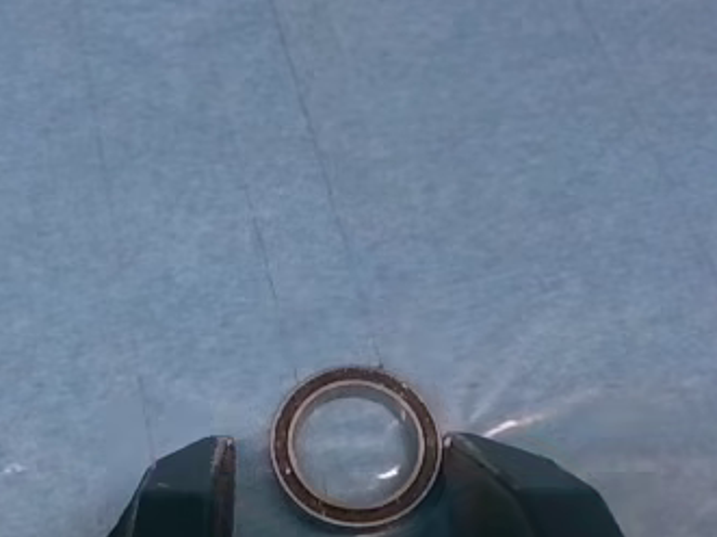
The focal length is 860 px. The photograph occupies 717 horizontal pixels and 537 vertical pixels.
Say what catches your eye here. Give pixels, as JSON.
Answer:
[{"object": "tiny black ring", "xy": [356, 447]}]

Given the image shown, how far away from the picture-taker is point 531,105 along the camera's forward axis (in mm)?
138

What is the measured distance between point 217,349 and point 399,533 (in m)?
0.034

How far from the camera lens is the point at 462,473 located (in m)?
0.089

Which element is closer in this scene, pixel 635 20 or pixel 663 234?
pixel 663 234

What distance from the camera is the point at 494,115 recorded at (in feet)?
0.448

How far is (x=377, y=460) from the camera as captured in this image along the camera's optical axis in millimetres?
106

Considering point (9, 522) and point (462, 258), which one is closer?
point (9, 522)

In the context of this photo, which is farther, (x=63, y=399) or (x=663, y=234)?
(x=663, y=234)

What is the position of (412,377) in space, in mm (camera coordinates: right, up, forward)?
(7, -15, 113)

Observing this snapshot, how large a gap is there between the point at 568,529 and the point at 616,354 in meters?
0.047

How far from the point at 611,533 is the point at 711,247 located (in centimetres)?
6.5

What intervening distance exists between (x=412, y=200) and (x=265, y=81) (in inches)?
1.23

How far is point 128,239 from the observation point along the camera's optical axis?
0.121 metres

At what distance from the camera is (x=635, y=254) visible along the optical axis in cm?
12.6

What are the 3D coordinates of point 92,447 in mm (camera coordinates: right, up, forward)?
(-34, -23, 105)

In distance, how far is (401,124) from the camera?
0.134 m

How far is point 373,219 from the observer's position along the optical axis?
0.125 m
